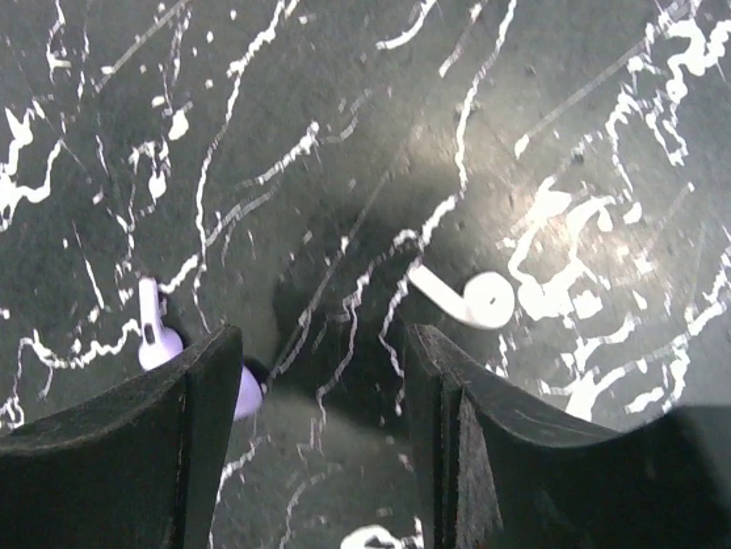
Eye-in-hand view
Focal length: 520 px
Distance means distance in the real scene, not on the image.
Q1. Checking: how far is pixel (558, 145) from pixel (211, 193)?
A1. 113 millimeters.

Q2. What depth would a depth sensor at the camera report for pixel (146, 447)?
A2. 74 millimeters.

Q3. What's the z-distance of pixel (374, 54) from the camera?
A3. 162 millimeters.

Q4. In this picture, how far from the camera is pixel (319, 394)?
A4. 180 millimeters.

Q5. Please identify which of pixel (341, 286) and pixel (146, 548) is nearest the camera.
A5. Pixel (146, 548).

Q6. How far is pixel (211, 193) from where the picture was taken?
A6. 175 millimeters.

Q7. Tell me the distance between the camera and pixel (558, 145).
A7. 158 millimeters.

